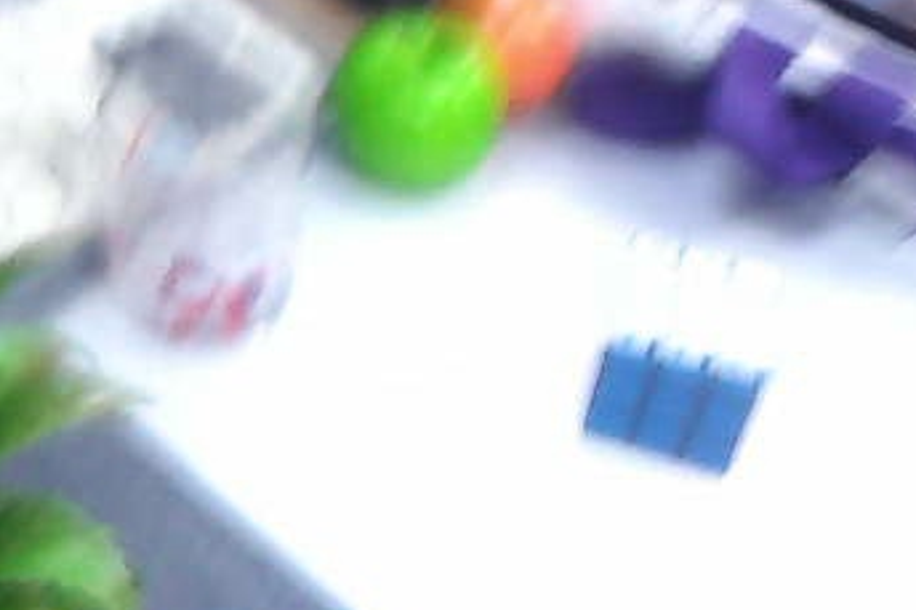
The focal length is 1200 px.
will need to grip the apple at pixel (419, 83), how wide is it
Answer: 7.8 centimeters
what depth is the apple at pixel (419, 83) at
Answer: 51.8 centimeters
